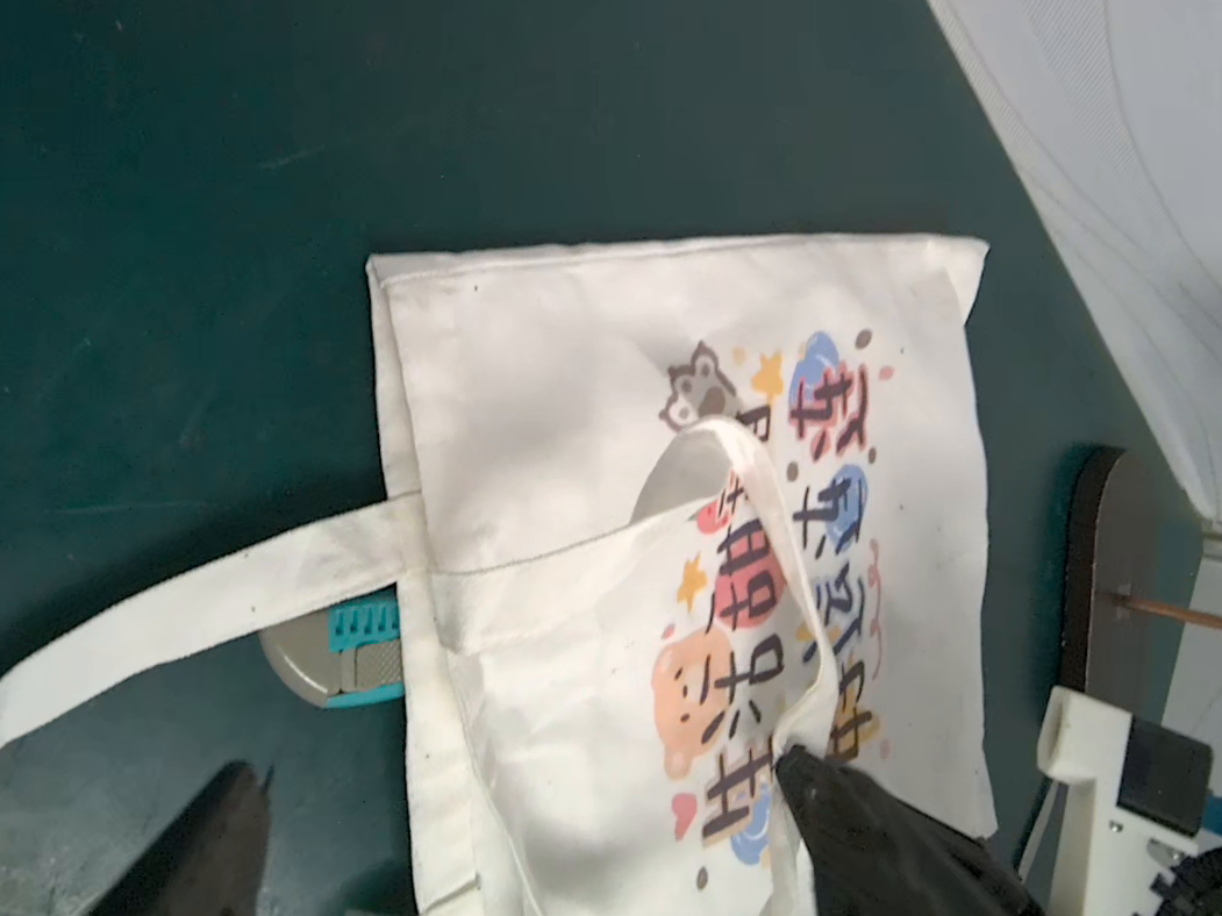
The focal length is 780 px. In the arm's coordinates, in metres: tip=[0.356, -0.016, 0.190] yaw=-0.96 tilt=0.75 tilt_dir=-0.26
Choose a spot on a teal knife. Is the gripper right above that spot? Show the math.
Teal knife: pixel (358, 657)
Spot straight below the gripper: (212, 549)
Error right in the image ~ 0.045 m
Error up in the image ~ -0.039 m
Image right, in the arm's axes = (cos(yaw), sin(yaw)) = (cos(-0.96), sin(-0.96)) = (0.574, -0.819)
Image up, in the arm's axes = (-sin(yaw), cos(yaw)) = (0.819, 0.574)
Move = error right * image right + error up * image up = 0.045 * (0.574, -0.819) + (-0.039) * (0.819, 0.574) = (-0.006, -0.059) m
New position = tip + move = (0.356, -0.016) + (-0.006, -0.059) = (0.350, -0.075) m
Length of the move = sqrt((-0.006)**2 + (-0.059)**2) = 0.059 m
Lined up (within 0.02 m)? 0.059 >= 0.02, so no
